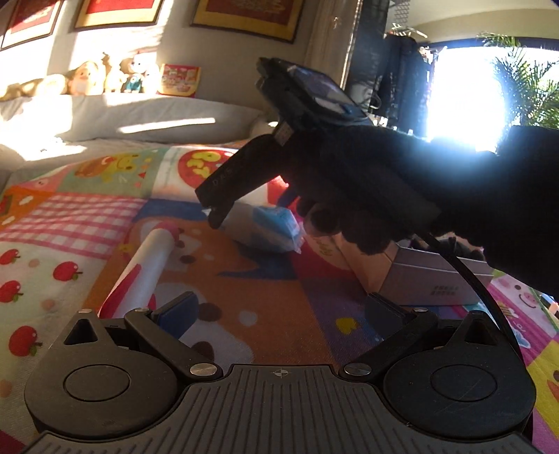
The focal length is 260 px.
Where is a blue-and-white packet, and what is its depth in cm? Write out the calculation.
Position in the image: (269, 227)
Edges: (257, 248), (266, 206)
Size in the image = sqrt((266 - 257)^2 + (248 - 206)^2) = 43 px
Actual size: about 5.0 cm
Distance from the camera = focal length * actual size / size in the image = 260 * 5.0 / 43 = 30.2 cm
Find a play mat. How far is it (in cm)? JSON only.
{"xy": [244, 314], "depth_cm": 20.1}
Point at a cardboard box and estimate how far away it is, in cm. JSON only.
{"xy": [419, 275], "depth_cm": 23.7}
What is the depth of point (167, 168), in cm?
41.9
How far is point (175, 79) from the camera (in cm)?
129.2
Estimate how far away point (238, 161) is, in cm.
19.3
